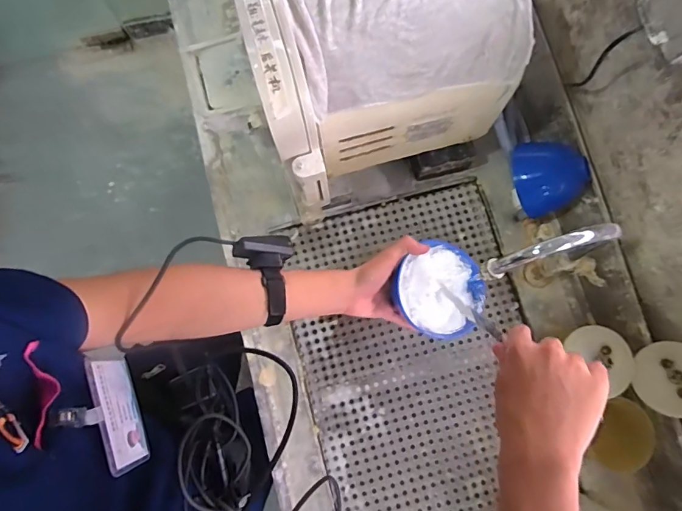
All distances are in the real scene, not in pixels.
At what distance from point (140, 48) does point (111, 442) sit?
1.705 metres

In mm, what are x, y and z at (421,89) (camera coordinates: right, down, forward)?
(100, -206, 554)

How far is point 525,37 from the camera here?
21.35 inches

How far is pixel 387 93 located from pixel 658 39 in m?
0.281

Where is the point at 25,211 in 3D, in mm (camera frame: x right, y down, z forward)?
(-1119, -156, 1589)

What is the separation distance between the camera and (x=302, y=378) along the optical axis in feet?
2.501

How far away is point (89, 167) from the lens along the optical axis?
5.360ft

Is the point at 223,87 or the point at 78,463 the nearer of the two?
the point at 78,463

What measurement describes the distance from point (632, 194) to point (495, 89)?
0.999ft

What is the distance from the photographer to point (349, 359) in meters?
0.768

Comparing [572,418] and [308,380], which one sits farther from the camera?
[308,380]

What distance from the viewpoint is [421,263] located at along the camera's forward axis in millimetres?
602

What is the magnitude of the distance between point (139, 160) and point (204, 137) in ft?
3.093

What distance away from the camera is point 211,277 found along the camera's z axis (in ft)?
1.633

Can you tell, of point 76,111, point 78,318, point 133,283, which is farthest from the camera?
point 76,111

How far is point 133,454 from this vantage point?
0.409m

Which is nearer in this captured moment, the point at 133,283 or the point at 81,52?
the point at 133,283

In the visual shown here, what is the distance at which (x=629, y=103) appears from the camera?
66.3cm

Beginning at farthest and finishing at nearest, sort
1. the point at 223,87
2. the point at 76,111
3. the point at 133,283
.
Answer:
the point at 76,111 > the point at 223,87 > the point at 133,283

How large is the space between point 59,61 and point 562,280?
181.5cm

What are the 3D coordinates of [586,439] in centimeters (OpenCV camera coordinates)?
(18.2, 13.7, 33.3)

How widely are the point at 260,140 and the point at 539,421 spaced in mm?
669

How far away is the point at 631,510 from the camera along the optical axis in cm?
71.5
